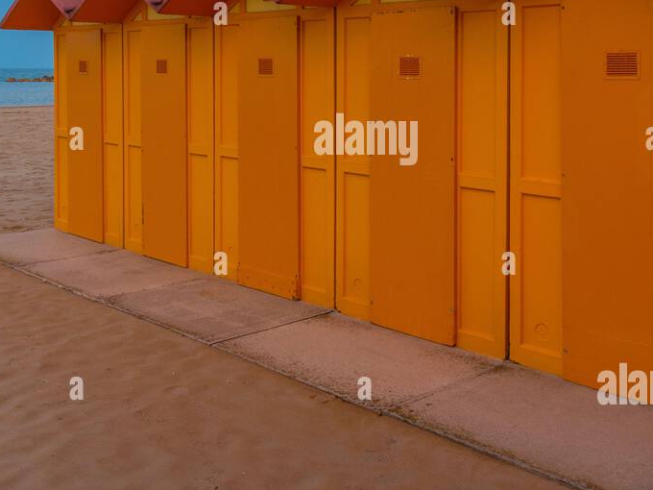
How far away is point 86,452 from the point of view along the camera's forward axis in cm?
530

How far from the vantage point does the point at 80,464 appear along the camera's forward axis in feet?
16.9

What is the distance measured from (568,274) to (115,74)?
673 centimetres

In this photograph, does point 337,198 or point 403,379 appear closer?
point 403,379

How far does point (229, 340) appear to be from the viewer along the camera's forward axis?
7171mm

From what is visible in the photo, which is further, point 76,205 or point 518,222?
point 76,205

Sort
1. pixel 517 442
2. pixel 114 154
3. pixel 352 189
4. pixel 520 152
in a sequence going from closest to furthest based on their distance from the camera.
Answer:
pixel 517 442 → pixel 520 152 → pixel 352 189 → pixel 114 154

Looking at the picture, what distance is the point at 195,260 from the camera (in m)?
9.65

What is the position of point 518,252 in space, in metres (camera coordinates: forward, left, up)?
(6.33, -1.36, -0.05)

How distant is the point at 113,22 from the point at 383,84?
475 centimetres

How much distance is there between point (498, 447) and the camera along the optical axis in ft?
16.7

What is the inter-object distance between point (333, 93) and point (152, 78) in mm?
3105

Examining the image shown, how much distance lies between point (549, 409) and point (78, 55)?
805 cm

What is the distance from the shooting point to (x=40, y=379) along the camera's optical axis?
653 centimetres

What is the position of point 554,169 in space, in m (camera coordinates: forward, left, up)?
(6.04, -1.56, 0.52)

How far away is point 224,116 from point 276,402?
13.0 feet

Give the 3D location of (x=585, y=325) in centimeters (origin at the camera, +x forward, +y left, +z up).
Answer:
(588, -171, -53)

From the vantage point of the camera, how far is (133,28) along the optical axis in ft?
33.9

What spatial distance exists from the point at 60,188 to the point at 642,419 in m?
8.88

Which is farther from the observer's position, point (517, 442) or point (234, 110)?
point (234, 110)

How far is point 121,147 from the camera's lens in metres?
10.7

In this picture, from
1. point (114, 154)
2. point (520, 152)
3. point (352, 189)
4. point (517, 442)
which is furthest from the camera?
point (114, 154)

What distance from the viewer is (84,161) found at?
11445 millimetres
